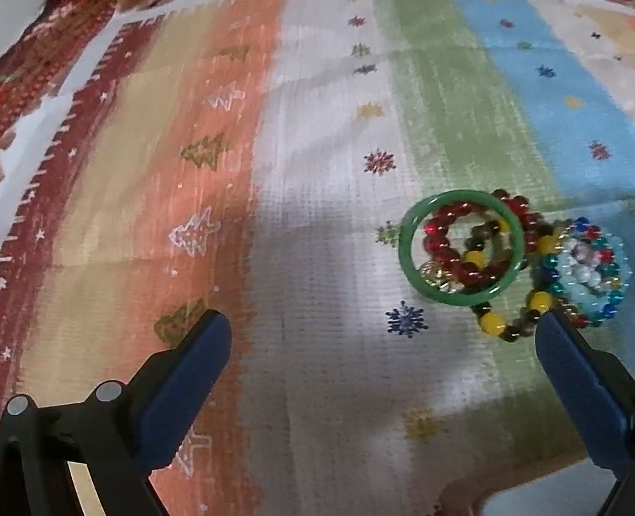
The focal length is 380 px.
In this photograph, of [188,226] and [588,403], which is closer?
[588,403]

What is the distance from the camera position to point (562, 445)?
0.16 m

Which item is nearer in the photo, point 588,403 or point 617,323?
point 588,403

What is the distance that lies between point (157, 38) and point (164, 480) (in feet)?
1.58

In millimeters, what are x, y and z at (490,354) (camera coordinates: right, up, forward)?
(94, -57, 192)

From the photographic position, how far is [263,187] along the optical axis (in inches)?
10.37

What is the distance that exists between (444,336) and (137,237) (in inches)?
8.55

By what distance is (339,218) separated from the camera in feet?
0.81

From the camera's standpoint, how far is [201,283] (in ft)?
0.77

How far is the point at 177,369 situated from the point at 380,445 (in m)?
0.13

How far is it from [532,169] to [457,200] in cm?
8.0

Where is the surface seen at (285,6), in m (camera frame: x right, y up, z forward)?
(-0.053, 0.313, 0.405)

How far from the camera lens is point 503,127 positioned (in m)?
0.27

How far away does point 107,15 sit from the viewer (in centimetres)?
48.0

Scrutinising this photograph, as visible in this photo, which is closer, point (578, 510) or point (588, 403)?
point (588, 403)

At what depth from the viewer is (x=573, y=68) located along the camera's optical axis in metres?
0.30

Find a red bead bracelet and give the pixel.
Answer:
(453,244)

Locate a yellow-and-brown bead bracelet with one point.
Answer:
(507, 320)

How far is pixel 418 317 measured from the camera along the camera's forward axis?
0.21 m
